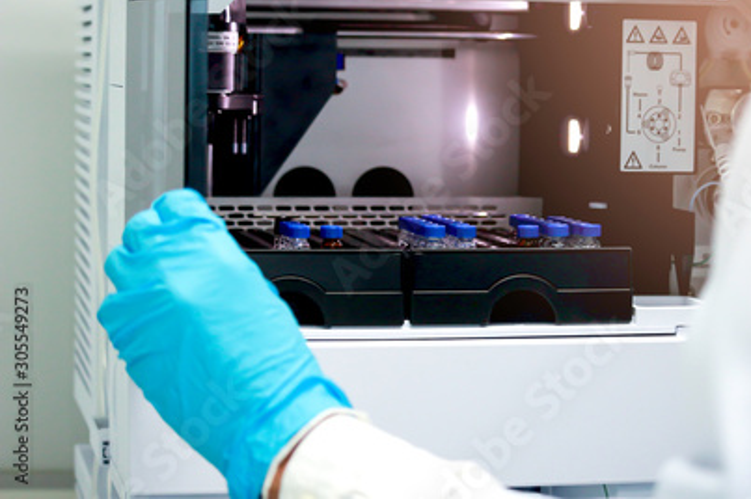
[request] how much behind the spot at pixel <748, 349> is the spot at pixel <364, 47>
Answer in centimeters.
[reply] 38.7 cm.
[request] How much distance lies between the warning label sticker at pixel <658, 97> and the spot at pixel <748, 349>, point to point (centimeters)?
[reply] 32.3 cm.
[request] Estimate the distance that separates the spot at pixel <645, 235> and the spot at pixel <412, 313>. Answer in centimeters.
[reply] 12.2 cm.
